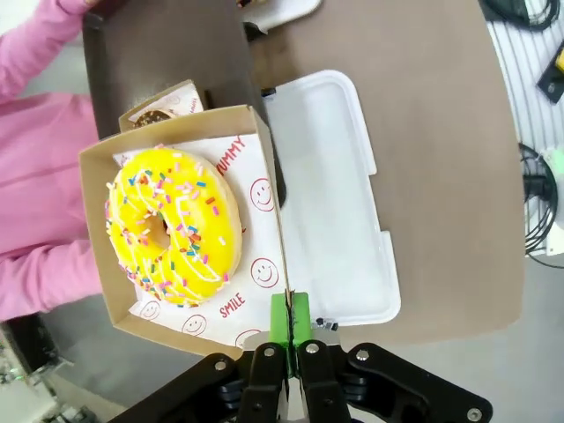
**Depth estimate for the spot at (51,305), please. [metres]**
0.48

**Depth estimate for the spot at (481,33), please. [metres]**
0.38

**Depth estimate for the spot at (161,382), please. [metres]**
2.55

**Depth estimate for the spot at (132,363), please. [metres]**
2.67

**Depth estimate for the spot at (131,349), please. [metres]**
2.59

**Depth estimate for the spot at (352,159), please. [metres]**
0.52

